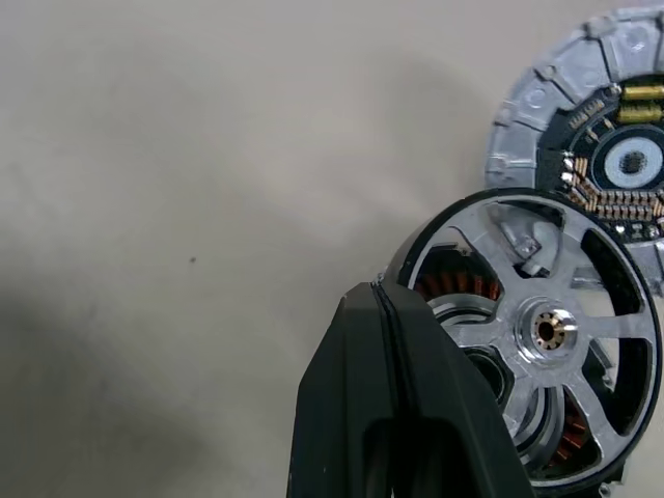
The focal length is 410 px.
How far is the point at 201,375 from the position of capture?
135mm

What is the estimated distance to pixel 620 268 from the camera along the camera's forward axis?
0.128m

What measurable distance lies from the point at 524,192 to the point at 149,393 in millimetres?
136

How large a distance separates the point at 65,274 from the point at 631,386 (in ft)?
0.603

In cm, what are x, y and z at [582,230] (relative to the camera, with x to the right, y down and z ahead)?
(8.3, -0.6, 13.3)

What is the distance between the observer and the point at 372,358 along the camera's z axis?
0.065 meters

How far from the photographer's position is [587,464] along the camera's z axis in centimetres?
11.3

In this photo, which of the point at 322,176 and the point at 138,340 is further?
the point at 322,176

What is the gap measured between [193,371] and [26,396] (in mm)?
48

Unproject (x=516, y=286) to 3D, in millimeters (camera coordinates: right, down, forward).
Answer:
(56, 11, 121)

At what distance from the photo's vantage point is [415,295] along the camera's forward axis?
0.084 meters

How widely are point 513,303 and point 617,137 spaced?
6.9 cm

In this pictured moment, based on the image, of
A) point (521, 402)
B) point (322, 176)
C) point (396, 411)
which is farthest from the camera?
point (322, 176)

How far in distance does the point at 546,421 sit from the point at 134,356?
0.129 meters

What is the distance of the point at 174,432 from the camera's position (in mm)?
126

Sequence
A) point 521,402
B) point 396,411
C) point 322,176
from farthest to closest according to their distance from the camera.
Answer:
point 322,176, point 521,402, point 396,411

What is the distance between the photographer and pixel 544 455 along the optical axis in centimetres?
11.6

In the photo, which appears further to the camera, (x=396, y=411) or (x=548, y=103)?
(x=548, y=103)

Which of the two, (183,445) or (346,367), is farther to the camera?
(183,445)

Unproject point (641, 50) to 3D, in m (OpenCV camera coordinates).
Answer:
(0.093, -0.059, 0.120)

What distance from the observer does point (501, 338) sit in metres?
0.117

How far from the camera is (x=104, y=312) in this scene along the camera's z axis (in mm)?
138
